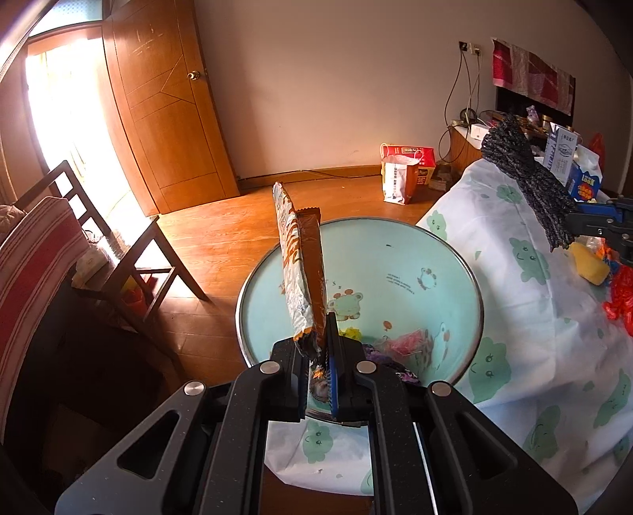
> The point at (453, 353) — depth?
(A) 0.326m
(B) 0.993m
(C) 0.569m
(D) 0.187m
D
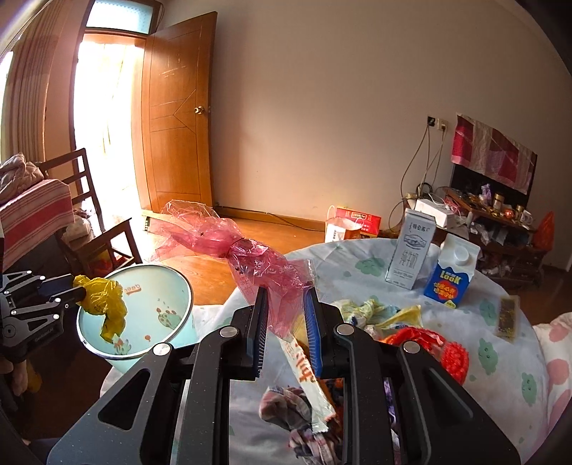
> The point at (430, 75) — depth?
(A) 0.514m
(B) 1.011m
B
